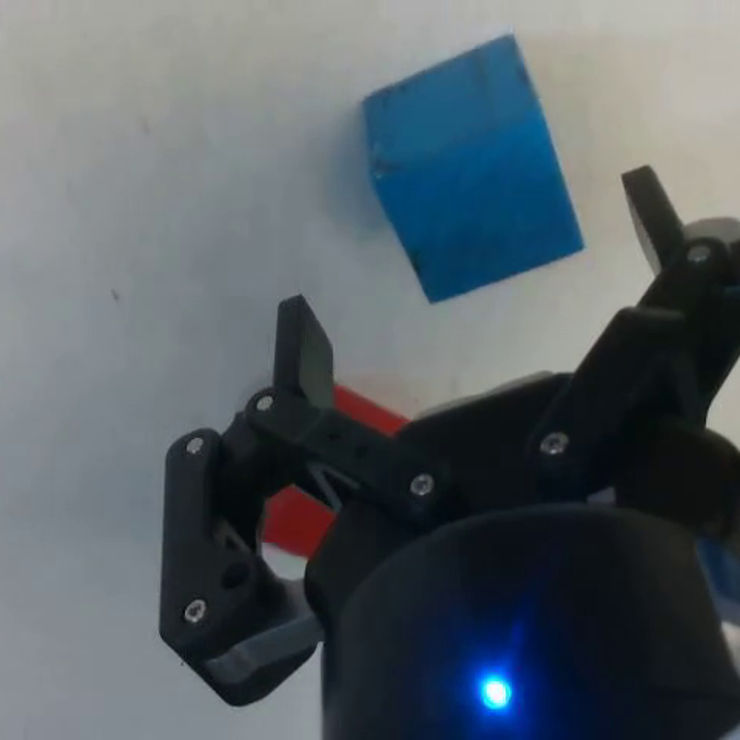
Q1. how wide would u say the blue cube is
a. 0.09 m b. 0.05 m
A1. b

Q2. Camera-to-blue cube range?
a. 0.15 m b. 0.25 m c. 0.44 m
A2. b

